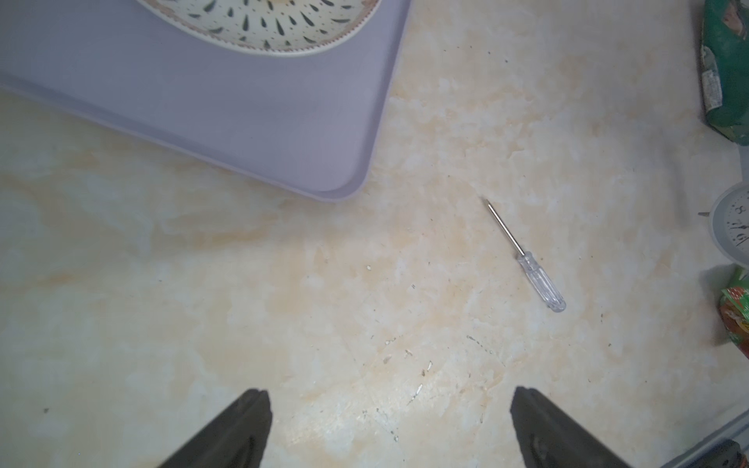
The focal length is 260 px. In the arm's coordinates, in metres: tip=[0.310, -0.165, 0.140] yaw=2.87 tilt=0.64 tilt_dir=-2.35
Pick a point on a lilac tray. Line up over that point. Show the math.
Lilac tray: at (279, 119)
Going straight down, the gripper lands at: (329, 325)
Error right in the image: about -0.041 m
Error up in the image: about 0.148 m
Image right, in the arm's axes = (cos(yaw), sin(yaw)) = (cos(2.87), sin(2.87)) = (-0.963, 0.268)
Image up, in the arm's axes = (-sin(yaw), cos(yaw)) = (-0.268, -0.963)
Move = error right * image right + error up * image up = -0.041 * (-0.963, 0.268) + 0.148 * (-0.268, -0.963) = (0.000, -0.154) m
Goal = tip + move = (0.310, -0.165) + (0.000, -0.154) = (0.310, -0.319) m
Length of the move = sqrt(0.000^2 + (-0.154)^2) = 0.154 m
Lined up before moving (within 0.02 m)? 0.154 >= 0.02, so no
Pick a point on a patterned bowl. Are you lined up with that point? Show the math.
Patterned bowl: at (284, 28)
Going straight down, the gripper lands at: (329, 325)
Error right in the image: about -0.039 m
Error up in the image: about 0.212 m
Image right, in the arm's axes = (cos(yaw), sin(yaw)) = (cos(2.87), sin(2.87)) = (-0.963, 0.268)
Image up, in the arm's axes = (-sin(yaw), cos(yaw)) = (-0.268, -0.963)
Move = error right * image right + error up * image up = -0.039 * (-0.963, 0.268) + 0.212 * (-0.268, -0.963) = (-0.019, -0.215) m
Goal = tip + move = (0.310, -0.165) + (-0.019, -0.215) = (0.291, -0.380) m
Length of the move = sqrt((-0.019)^2 + (-0.215)^2) = 0.216 m
Lined up (within 0.02 m)? 0.216 >= 0.02, so no
